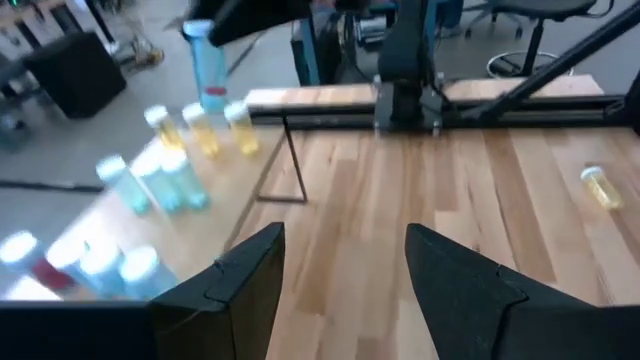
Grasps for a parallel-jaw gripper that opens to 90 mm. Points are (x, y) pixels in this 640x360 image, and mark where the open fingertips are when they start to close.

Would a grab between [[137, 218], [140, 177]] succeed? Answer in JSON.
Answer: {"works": false, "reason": "blocked"}

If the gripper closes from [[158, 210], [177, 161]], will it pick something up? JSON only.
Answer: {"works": true}

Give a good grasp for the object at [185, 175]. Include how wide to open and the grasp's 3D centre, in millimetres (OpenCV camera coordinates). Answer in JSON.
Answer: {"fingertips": [[138, 199], [208, 176]], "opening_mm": 72, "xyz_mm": [-150, 5, 326]}

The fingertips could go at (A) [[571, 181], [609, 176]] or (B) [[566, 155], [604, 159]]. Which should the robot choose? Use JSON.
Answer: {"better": "A", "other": "misses"}

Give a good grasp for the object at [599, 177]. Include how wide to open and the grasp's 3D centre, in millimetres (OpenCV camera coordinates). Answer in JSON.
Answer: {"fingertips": [[571, 178], [617, 184]], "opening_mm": 52, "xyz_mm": [386, -2, 455]}

